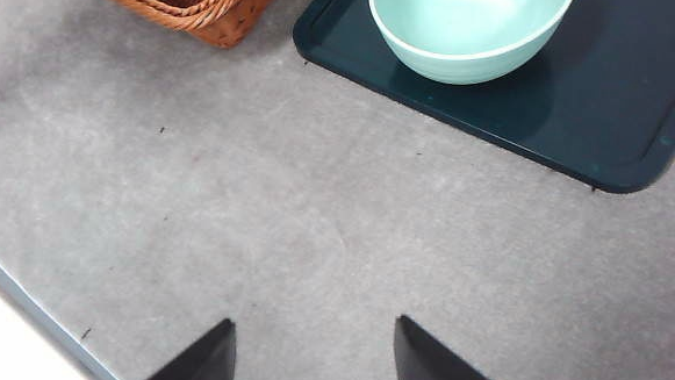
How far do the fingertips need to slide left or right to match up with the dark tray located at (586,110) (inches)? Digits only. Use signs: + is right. 6.5
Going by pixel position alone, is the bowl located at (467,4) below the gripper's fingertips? No
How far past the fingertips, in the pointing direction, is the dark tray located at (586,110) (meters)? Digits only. 0.217
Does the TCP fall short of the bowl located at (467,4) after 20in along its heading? No
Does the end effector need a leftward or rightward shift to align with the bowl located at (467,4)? right
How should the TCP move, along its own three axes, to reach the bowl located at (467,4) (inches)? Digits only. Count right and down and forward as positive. (4.3, -2.9, 11.6)
